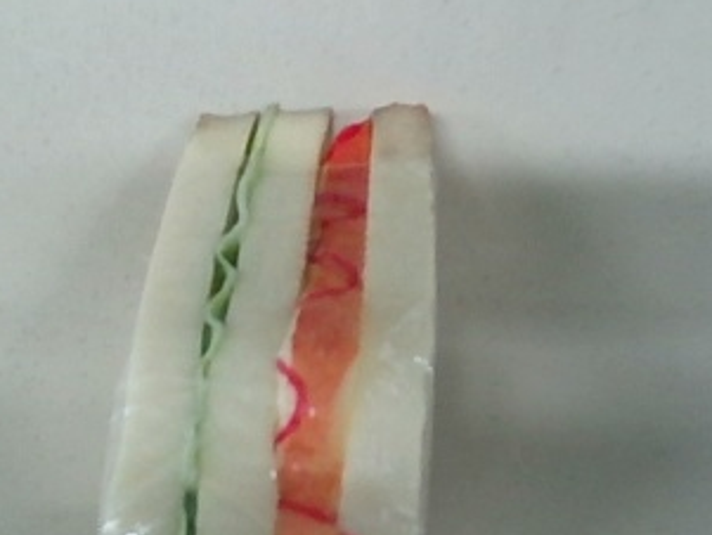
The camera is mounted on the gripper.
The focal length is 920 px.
**From this vantage point, how far off is the sandwich @ (273, 474), in cm? Digits only.**
13.2

**From the camera's viewpoint, is the spot at (329, 498) closer in than the spot at (566, 242)? Reply YES or NO.**
YES.

**What's the distance from my viewpoint to the spot at (81, 495), in cm? Digits only.**
20.5

